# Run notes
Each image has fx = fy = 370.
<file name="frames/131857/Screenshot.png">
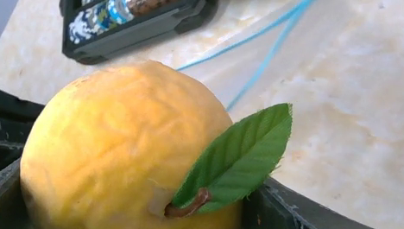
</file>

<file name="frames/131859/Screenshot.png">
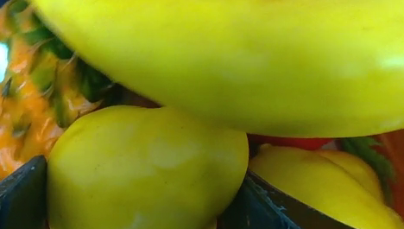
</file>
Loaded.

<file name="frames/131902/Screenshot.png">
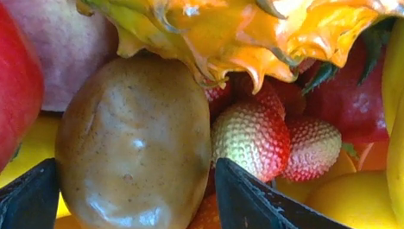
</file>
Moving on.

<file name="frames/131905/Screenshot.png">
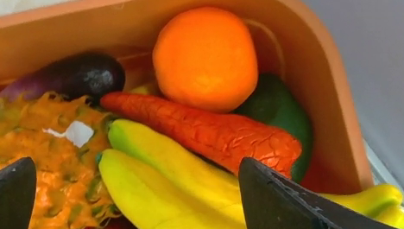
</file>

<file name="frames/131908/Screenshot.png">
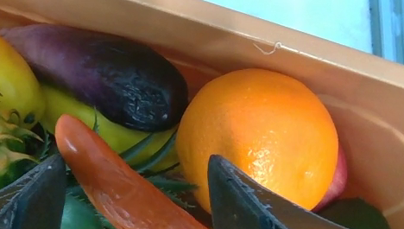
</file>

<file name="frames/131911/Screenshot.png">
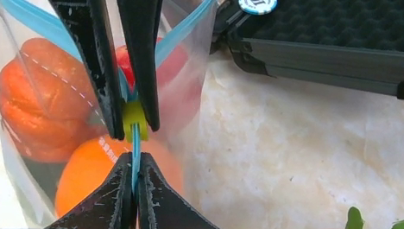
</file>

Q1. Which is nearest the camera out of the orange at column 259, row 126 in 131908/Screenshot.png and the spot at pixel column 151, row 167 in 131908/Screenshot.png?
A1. The orange at column 259, row 126 in 131908/Screenshot.png is closer to the camera.

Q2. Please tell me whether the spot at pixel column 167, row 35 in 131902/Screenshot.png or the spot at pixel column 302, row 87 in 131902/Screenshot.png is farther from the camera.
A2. The spot at pixel column 302, row 87 in 131902/Screenshot.png, I'd say.

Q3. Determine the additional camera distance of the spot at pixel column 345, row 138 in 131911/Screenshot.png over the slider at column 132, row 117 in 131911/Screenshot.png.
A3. The spot at pixel column 345, row 138 in 131911/Screenshot.png is farther by 0.312 m.

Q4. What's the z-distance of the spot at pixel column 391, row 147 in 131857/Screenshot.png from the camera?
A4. Its depth is about 0.325 m.

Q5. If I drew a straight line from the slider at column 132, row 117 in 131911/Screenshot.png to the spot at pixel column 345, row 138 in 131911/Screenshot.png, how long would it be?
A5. Looks like 0.360 m.

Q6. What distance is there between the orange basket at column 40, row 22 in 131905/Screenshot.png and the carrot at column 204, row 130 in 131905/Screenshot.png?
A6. 0.127 m

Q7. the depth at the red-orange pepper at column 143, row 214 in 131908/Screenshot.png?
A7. Maybe 0.139 m.

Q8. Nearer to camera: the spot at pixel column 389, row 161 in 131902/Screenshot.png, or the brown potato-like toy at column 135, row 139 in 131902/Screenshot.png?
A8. Pretty sure it's the brown potato-like toy at column 135, row 139 in 131902/Screenshot.png.

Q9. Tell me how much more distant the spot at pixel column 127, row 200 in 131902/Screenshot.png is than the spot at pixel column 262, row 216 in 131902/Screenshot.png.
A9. Looks like 0.025 m.

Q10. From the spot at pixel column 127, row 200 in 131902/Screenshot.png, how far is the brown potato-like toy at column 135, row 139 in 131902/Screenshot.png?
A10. Estimated: 0.020 m.

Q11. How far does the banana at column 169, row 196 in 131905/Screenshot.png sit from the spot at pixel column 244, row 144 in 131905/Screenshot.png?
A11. Best guess: 0.051 m.

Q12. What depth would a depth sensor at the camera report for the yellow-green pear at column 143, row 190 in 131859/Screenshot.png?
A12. Around 0.110 m.

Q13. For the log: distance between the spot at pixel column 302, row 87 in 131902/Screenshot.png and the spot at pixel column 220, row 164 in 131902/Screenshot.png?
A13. Roughly 0.083 m in a straight line.

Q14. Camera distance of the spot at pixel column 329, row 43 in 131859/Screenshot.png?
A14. Looks like 0.092 m.

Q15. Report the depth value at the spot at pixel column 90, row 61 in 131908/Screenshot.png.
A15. Maybe 0.196 m.

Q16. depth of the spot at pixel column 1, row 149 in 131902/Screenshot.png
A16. Approximately 0.090 m.

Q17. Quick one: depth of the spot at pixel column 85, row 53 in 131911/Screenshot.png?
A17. Somewhere near 0.102 m.

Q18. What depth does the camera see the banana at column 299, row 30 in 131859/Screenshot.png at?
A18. I'd say 0.094 m.

